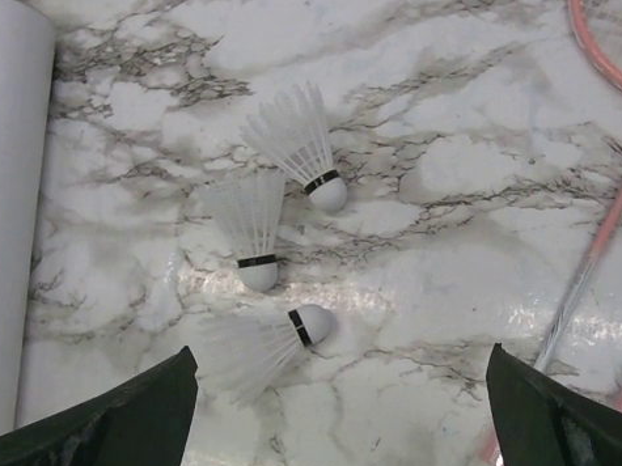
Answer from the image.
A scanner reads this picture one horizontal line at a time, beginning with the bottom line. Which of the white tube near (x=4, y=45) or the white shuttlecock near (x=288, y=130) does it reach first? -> The white shuttlecock
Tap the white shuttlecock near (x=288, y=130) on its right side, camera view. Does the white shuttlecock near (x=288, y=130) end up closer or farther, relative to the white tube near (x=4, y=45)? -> Closer
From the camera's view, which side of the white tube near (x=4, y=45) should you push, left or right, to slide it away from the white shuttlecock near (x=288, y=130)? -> Right
